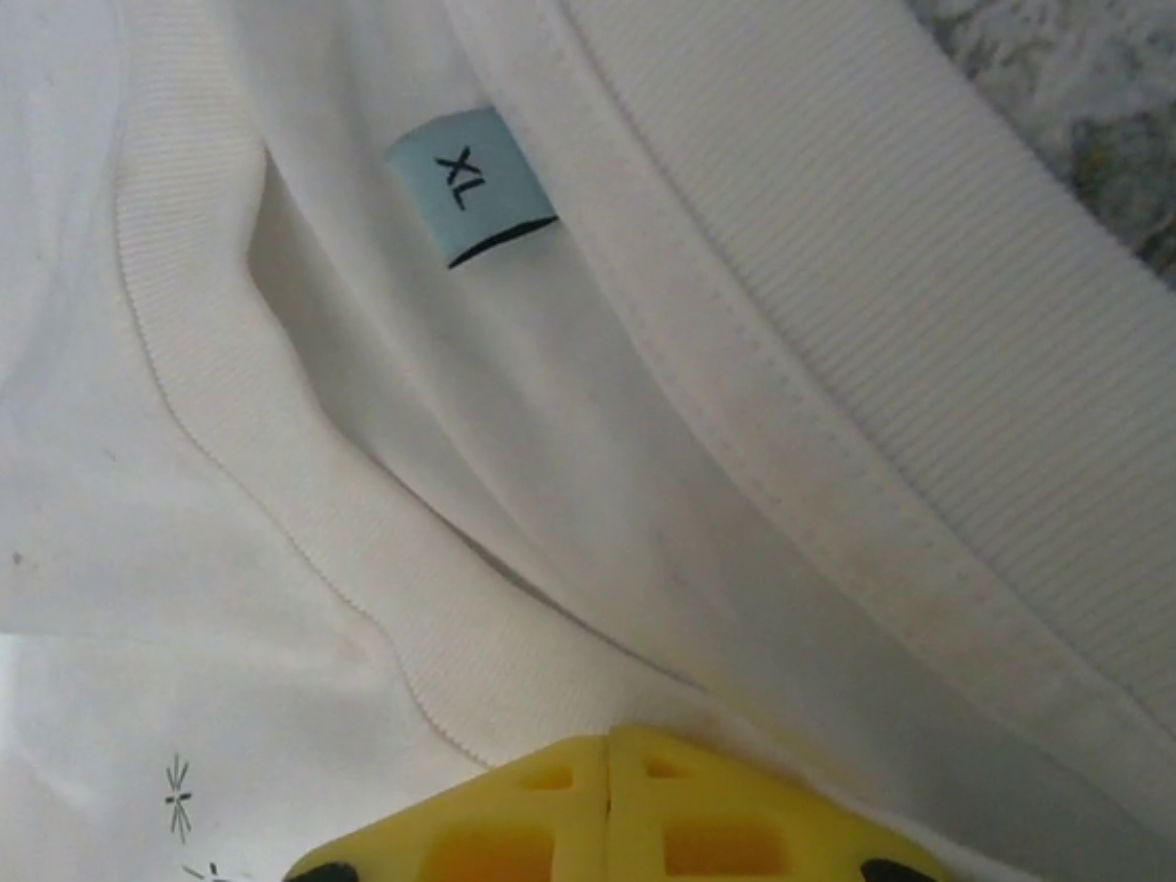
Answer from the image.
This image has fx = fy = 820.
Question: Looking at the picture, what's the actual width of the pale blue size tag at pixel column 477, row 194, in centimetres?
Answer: Approx. 1.2 centimetres

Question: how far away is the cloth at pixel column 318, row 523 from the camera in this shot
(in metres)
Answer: Approx. 0.109 metres

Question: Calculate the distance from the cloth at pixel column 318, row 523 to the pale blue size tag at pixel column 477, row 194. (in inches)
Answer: Approx. 2.0 inches

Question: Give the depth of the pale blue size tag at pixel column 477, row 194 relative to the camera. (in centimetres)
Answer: Approx. 8.4 centimetres

